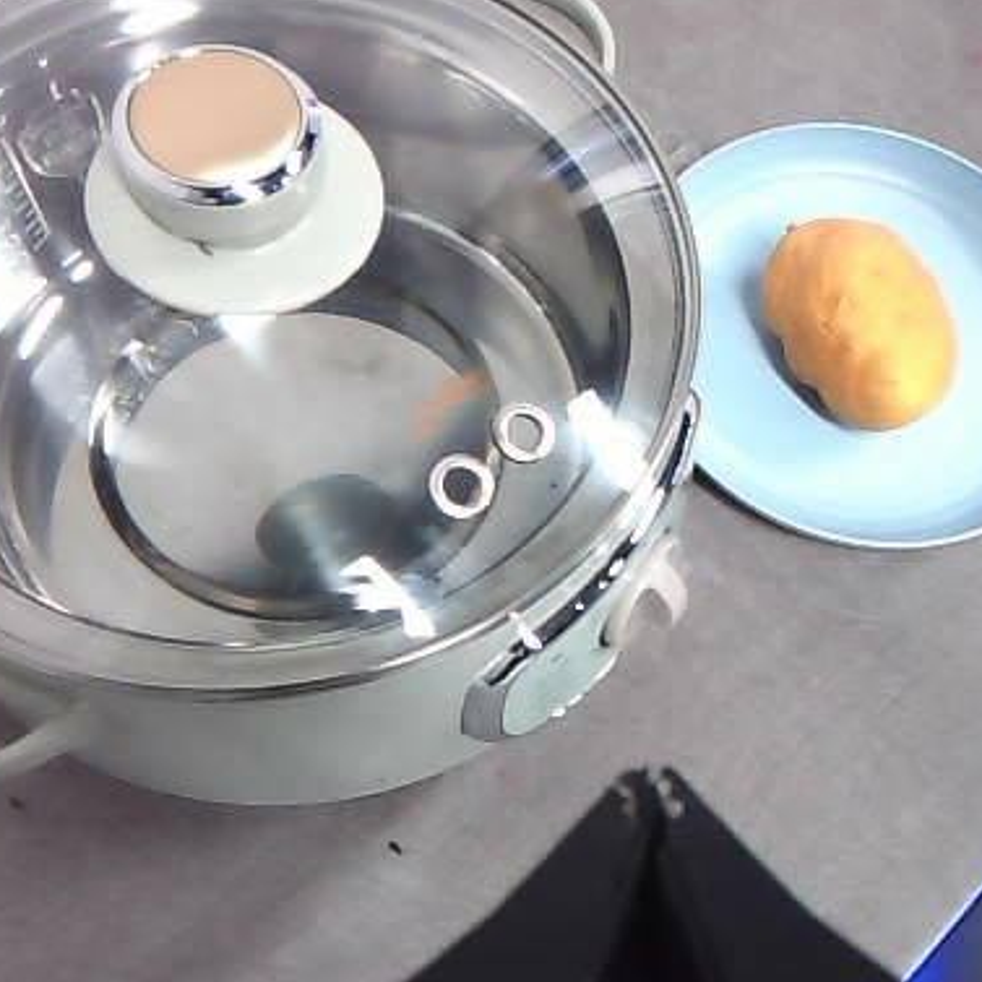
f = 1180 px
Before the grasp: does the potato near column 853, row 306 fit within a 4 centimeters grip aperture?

No.

